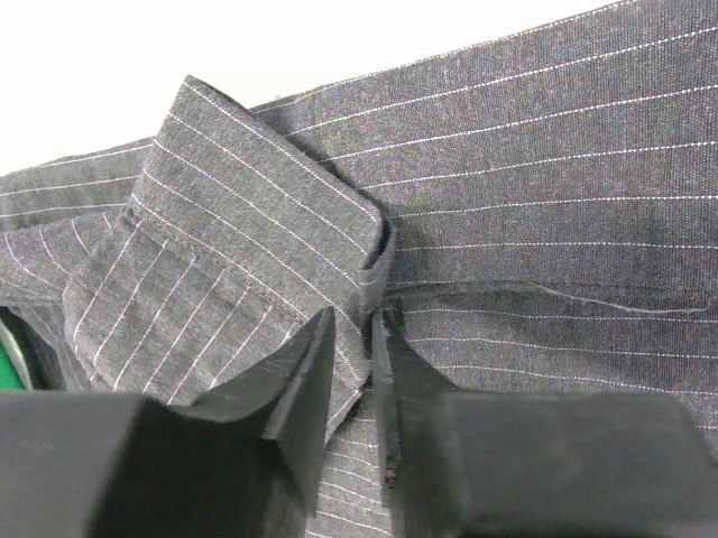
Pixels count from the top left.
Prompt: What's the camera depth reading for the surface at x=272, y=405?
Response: 2.9 inches.

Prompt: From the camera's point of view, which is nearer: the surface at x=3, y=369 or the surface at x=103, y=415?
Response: The surface at x=103, y=415.

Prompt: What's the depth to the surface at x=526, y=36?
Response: 4.6 inches.

